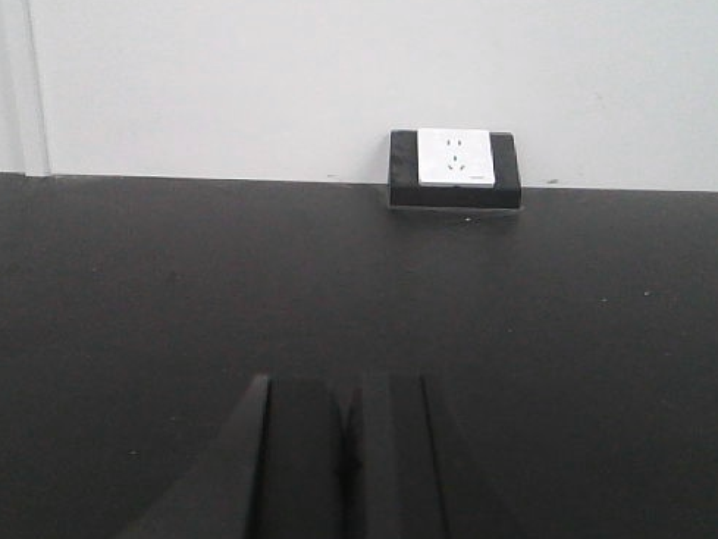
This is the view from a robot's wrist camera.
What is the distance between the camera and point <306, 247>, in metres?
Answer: approx. 0.682 m
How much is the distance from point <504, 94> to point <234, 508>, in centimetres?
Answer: approx. 81.3 cm
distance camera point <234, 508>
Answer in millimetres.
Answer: approx. 83 mm
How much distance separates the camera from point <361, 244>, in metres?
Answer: approx. 0.695 m
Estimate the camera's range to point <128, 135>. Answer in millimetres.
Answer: approx. 860 mm
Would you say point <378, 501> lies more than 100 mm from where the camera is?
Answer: no
